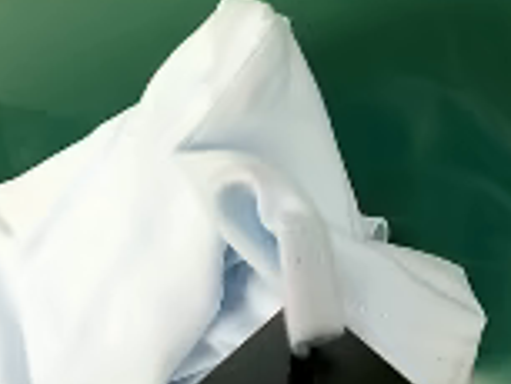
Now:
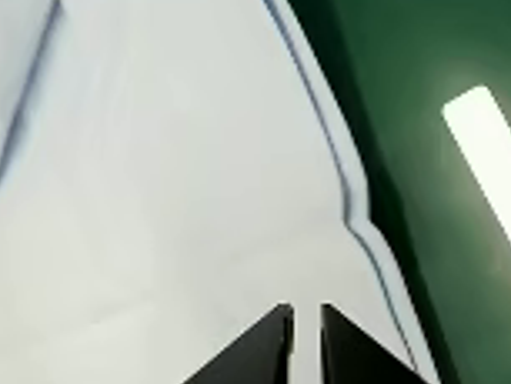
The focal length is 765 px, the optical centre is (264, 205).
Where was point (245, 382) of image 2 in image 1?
on the gripper
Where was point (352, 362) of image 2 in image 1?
on the gripper
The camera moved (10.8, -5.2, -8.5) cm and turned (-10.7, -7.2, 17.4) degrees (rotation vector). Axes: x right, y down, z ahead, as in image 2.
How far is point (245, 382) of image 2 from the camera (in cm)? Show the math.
Same point in image 1: it moves with the camera, so can't triangulate
Estimated depth ≈ 15.0 cm
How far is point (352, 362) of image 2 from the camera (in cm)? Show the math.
Same point in image 1: it moves with the camera, so can't triangulate
Estimated depth ≈ 15.9 cm
